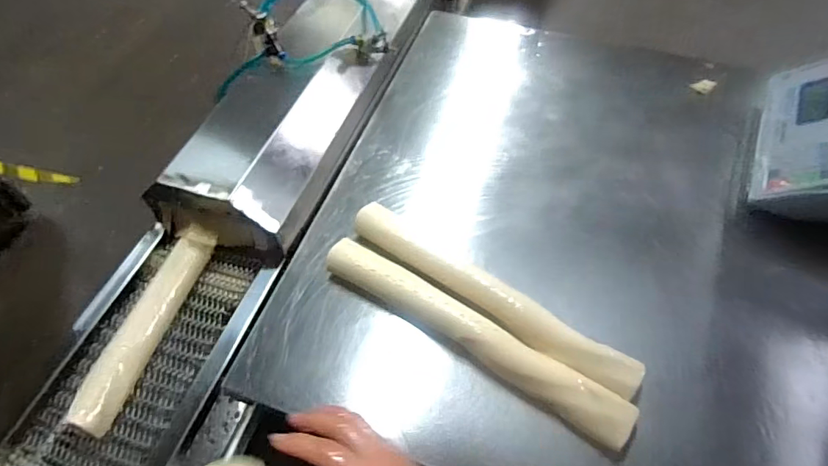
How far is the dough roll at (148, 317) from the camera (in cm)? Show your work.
Opposite edges: (205, 230), (79, 430)
Actual size ≈ 28.7 cm
Size in the image = √((205 - 79)² + (430 - 230)²) = 236 px
Focal length ≈ 480 px
Distance = focal length × actual size / size in the image = 480 × 28.7 / 236 = 58.4 cm
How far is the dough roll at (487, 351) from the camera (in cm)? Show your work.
Opposite edges: (328, 253), (631, 434)
Actual size ≈ 41.2 cm
Size in the image = √((631 - 328)² + (434 - 253)²) = 353 px
Distance = focal length × actual size / size in the image = 480 × 41.2 / 353 = 56.0 cm
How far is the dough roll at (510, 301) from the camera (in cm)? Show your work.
Opposite edges: (355, 215), (640, 388)
Actual size ≈ 40.7 cm
Size in the image = √((640 - 355)² + (388 - 215)²) = 333 px
Distance = focal length × actual size / size in the image = 480 × 40.7 / 333 = 58.7 cm
